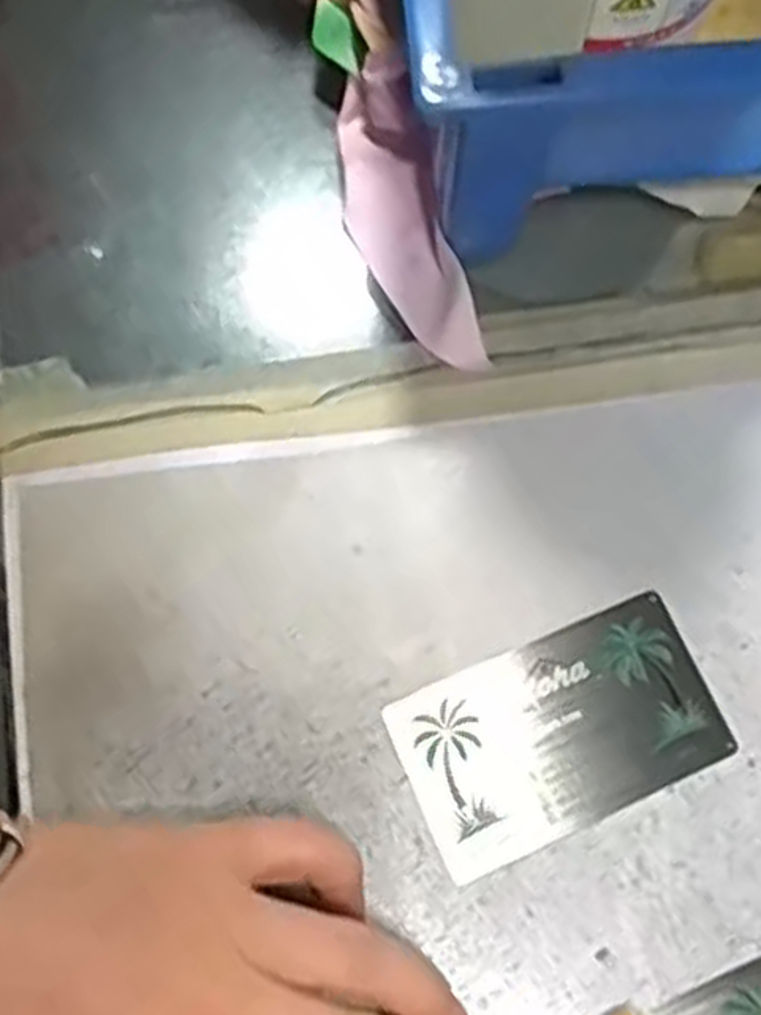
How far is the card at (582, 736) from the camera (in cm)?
29.9
